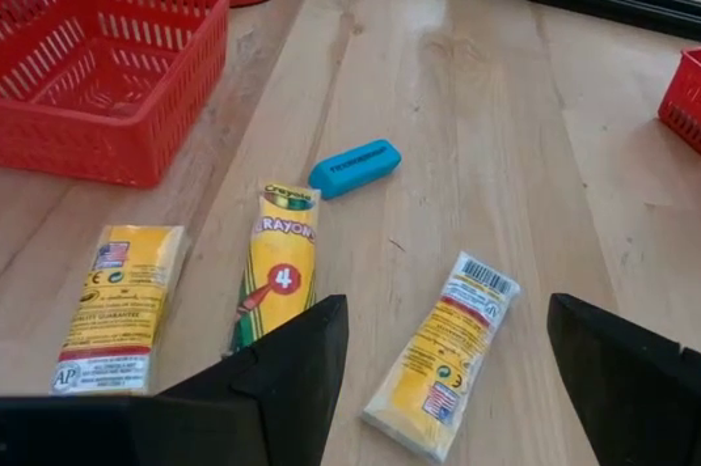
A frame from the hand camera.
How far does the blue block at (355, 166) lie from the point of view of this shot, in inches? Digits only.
10.1

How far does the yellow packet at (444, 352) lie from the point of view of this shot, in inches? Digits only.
7.3

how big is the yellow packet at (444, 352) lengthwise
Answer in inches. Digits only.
3.7

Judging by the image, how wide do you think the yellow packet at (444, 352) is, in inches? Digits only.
1.3

